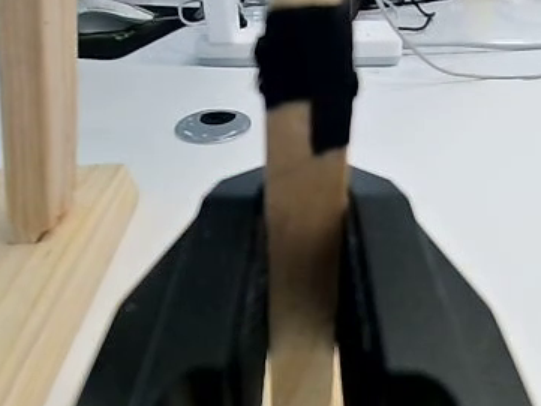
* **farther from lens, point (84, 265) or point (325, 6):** Point (84, 265).
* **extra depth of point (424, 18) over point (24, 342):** 17.3 in.
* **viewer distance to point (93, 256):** 8.1 in.
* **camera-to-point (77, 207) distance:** 8.8 in.
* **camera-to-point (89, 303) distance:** 7.9 in.
